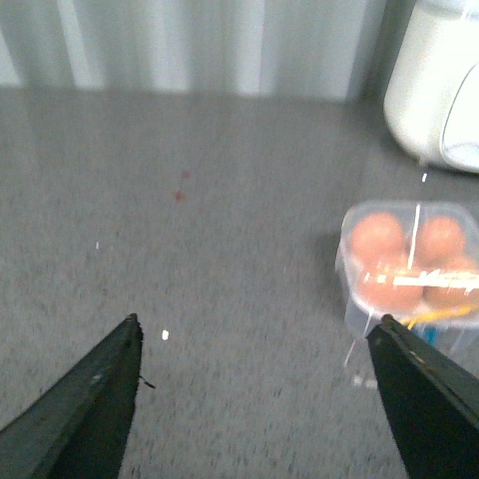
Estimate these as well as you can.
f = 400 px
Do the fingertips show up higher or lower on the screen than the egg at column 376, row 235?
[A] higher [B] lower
[B] lower

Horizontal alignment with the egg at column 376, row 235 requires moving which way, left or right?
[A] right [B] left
[A] right

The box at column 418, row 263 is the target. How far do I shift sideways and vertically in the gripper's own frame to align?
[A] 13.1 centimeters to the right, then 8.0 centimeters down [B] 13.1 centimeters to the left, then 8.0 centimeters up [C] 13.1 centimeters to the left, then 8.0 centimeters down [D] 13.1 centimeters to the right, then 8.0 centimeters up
[A] 13.1 centimeters to the right, then 8.0 centimeters down

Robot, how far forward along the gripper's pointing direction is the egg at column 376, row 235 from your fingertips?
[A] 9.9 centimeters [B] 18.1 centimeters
[B] 18.1 centimeters

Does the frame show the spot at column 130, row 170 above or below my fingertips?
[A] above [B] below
[A] above

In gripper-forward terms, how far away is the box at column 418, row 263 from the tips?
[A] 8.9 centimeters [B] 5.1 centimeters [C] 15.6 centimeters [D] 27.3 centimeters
[C] 15.6 centimeters

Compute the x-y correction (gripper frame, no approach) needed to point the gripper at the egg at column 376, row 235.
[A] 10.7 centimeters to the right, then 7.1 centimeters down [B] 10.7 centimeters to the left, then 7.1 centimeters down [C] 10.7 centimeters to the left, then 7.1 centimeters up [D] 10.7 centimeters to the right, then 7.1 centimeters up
[A] 10.7 centimeters to the right, then 7.1 centimeters down

